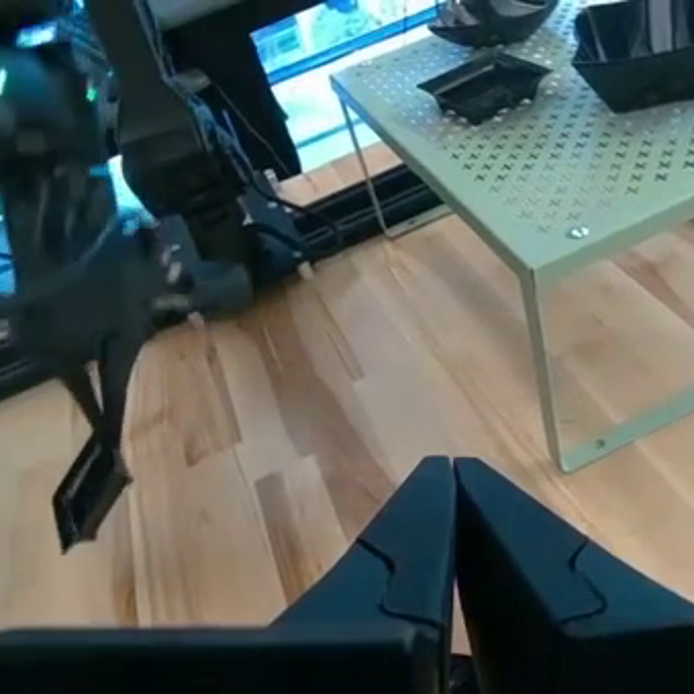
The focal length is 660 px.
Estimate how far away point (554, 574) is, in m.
0.066
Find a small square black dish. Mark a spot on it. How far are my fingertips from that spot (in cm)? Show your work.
Where the fingertips would meet: pixel (460, 479), depth ≈ 10.9 cm
Small square black dish: pixel (476, 90), depth ≈ 40.3 cm
Forward = object depth − fingertip depth = 40.3 − 10.9 = 29.4 cm
Right of the fingertips ≈ 3.8 cm
Down from the fingertips ≈ -18.8 cm
Total distance = √(forward² + right² + down²) = √(29.4² + 3.8² + (-18.8)²) = 35.1 cm
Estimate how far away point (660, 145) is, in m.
0.330
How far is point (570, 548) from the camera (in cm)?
7.1
